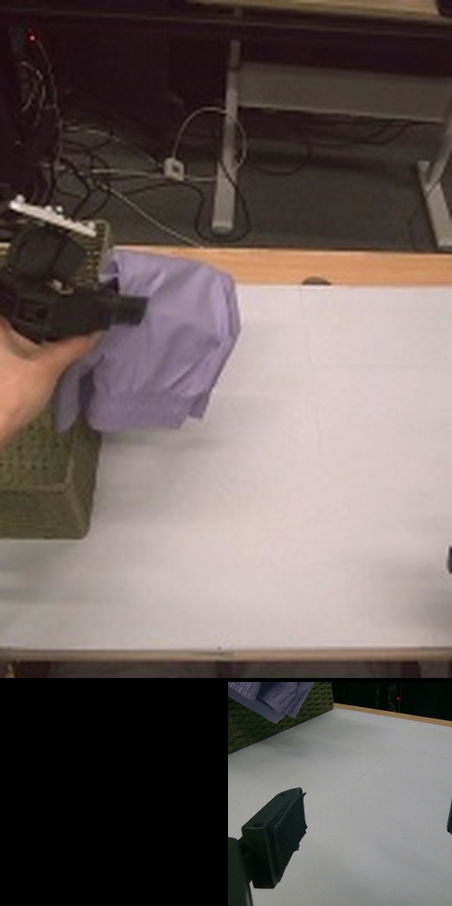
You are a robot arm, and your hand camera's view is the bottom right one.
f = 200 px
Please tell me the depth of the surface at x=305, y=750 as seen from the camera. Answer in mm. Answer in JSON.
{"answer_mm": 390}

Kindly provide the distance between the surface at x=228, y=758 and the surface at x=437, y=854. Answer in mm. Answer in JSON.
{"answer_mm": 378}

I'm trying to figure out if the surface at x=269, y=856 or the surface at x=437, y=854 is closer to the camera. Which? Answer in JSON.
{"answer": "surface at x=269, y=856"}

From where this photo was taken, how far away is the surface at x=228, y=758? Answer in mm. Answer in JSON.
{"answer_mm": 389}

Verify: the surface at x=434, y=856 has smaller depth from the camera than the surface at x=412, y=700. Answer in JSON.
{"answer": true}

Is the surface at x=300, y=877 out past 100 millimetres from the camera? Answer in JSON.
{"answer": true}

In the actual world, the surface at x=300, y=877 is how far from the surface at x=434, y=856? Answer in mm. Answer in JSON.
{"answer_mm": 128}

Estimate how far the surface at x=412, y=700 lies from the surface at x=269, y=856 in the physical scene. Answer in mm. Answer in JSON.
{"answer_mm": 1825}

